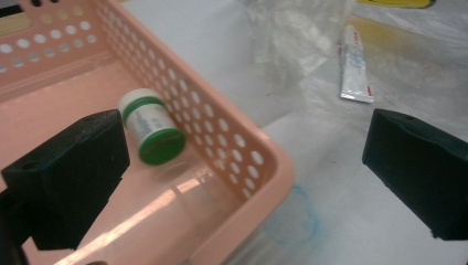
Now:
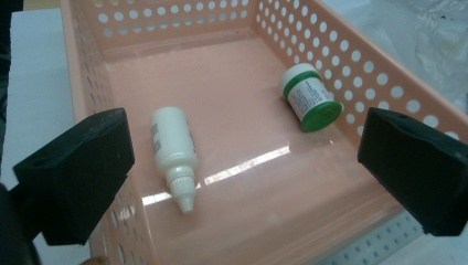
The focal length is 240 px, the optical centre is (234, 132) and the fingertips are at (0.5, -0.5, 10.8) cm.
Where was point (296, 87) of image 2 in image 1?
[129, 118]
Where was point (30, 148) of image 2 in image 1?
out of view
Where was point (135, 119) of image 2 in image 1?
out of view
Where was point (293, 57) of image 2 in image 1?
[143, 80]
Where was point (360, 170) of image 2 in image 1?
[219, 194]
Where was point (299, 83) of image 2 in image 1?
[131, 114]
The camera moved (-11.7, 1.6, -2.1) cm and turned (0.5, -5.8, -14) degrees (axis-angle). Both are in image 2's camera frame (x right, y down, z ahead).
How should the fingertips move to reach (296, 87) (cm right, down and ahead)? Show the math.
Match in image 1: (129, 118)
Lens distortion: small
Corrected for the turn = (129, 118) rotated by (-0.5, 5.8, 14) degrees = (163, 99)
Shift in x = 163 - 296 = -133 px
Pixels from centre = 163 - 234 = -71 px
Depth = (focal length * move right - pixels from centre * move ahead) / shift = (240 * (-11.7) - (-71) * (-2.1)) / (-133) = (-2808 - 149.1) / (-133) = -2957.1 / (-133) = 22.2 cm
Right of the camera = (x - centre x) * depth / focal length = (296 - 234) * 22.2 / 240 = 5.7 cm
Down from the camera = (y - centre y) * depth / focal length = (87 - 132) * 22.2 / 240 = -4.2 cm
From the fingertips = (right, down, depth) - fingertips = (5.7, -4.2, 22.2) - (0.5, -0.5, 10.8) = (5.2, -3.7, 11.4) cm
Between the fingers? no
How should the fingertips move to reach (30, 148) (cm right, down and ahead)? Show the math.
Match in image 1: out of view, so can't triangulate
Depth: about 19.2 cm
Right of the camera: about -16.5 cm
Down from the camera: about 1.3 cm
From the fingertips = (right, down, depth) - fingertips = (-16.5, 1.3, 19.2) - (0.5, -0.5, 10.8) = (-17.0, 1.8, 8.4) cm
Between the fingers? no
